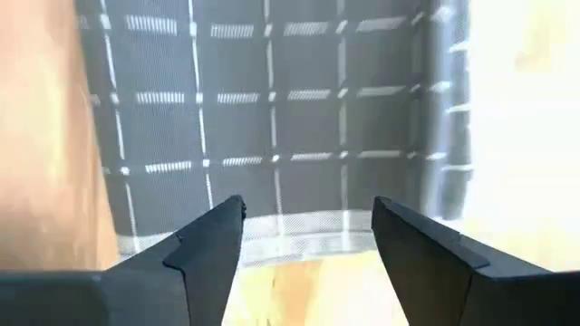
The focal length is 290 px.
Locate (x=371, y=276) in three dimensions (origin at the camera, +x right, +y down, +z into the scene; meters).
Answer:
(0.047, 0.065, 0.170)

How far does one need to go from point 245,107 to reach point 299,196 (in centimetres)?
5.5

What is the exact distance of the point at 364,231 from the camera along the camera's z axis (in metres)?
0.165

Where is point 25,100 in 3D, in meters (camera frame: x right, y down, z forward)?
(-0.131, -0.032, 0.144)

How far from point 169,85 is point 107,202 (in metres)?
0.070

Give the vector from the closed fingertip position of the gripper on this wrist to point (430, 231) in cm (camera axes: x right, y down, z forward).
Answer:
(2.6, -0.1, -3.4)

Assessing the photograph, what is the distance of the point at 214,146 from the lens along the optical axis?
0.154m

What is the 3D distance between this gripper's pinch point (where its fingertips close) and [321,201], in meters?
0.053

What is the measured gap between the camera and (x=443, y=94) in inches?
5.96

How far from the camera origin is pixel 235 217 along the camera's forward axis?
9.0 cm

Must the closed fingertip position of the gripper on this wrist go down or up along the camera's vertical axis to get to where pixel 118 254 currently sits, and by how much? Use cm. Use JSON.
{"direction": "down", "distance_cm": 3.1}

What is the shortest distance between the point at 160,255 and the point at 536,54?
0.656 feet

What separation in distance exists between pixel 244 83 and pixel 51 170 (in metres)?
0.110

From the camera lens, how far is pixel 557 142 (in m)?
0.164

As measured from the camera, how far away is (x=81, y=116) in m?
0.147

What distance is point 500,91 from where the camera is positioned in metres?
0.157

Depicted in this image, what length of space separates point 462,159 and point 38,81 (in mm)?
222

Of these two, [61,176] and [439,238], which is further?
[61,176]

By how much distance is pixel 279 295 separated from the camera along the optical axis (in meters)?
0.169

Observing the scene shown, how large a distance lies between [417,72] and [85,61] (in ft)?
0.547

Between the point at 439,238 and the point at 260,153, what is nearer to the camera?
the point at 439,238

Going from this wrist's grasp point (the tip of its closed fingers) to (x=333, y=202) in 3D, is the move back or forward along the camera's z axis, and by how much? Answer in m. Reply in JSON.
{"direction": "forward", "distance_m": 0.053}

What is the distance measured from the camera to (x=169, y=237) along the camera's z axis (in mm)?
72

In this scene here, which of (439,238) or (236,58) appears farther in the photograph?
(236,58)

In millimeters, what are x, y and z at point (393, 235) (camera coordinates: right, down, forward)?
(32, 22, 89)
